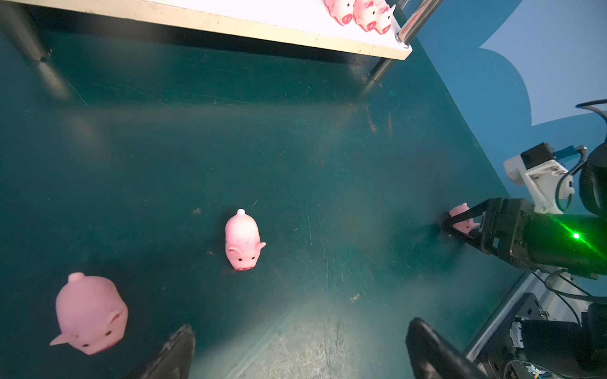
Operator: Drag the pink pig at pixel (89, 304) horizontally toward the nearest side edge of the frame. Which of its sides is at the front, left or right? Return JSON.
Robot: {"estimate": "left"}
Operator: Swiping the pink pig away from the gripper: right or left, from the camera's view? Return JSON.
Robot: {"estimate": "left"}
